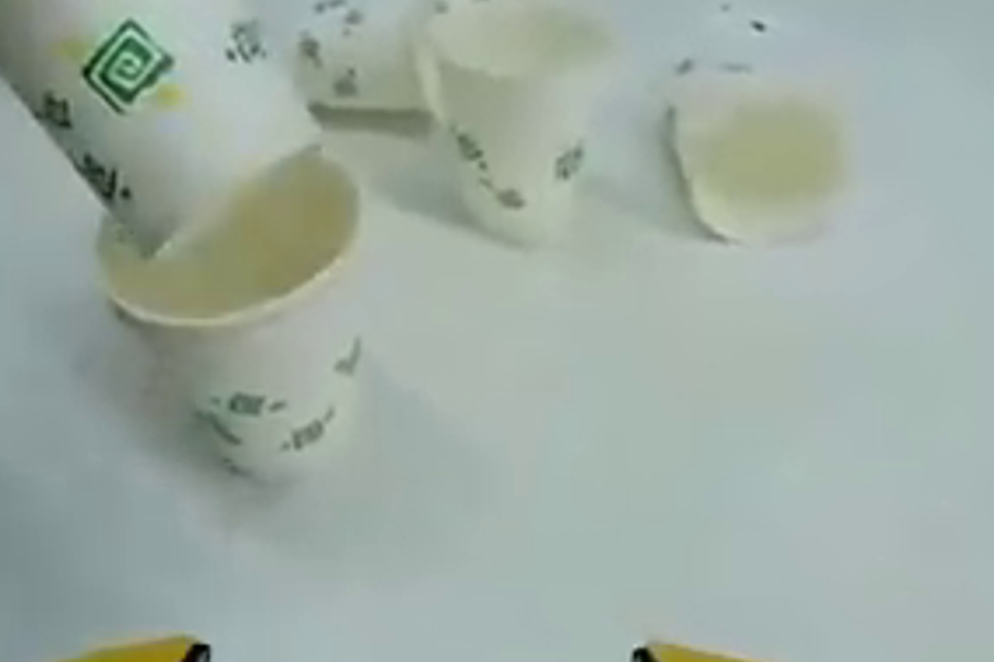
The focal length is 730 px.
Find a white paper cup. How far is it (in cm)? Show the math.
Position in the image: (523, 61)
Edges: (437, 96), (586, 133)
Size in the image = √((586 - 437)² + (133 - 96)²) = 154 px
True size ≈ 5.9 cm
Distance = focal length · true size / size in the image = 730 · 5.9 / 154 = 28.0 cm
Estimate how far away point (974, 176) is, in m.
0.335
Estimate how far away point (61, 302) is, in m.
0.297
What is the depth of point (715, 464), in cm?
22.6
